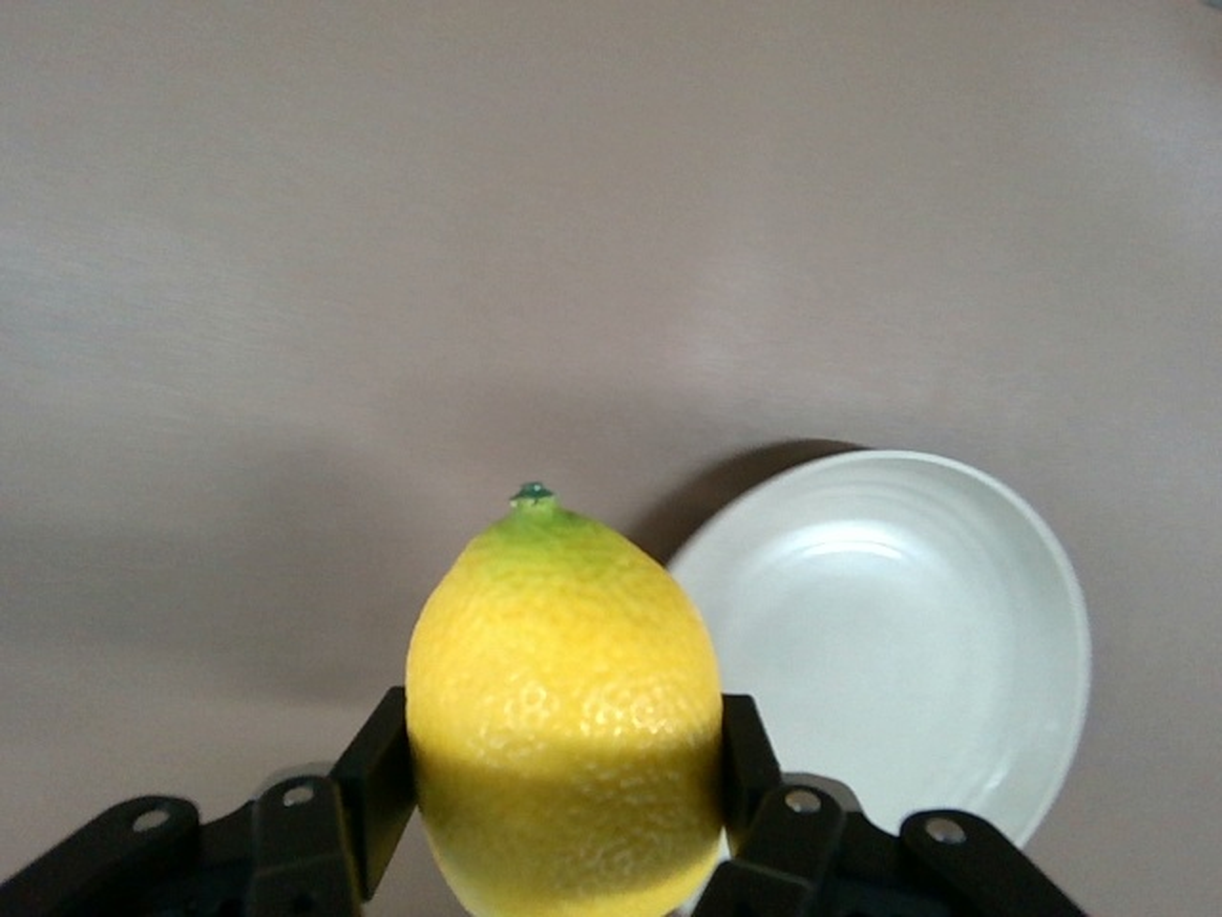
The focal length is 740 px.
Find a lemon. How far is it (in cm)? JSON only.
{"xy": [566, 688], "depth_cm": 12.3}
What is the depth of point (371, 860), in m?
0.125
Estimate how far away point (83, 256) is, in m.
0.219
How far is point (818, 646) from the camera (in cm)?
28.1
